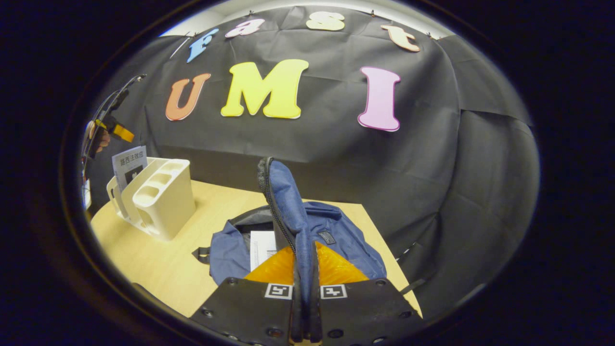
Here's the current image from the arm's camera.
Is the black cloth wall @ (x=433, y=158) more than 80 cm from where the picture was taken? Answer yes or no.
No.

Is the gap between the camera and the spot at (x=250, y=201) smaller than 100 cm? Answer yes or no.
Yes.

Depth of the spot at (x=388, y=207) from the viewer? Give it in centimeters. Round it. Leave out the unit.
62

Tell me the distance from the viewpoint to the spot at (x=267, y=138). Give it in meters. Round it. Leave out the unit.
0.59

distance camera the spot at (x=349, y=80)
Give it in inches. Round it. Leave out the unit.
20

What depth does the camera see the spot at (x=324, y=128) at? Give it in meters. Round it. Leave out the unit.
0.56

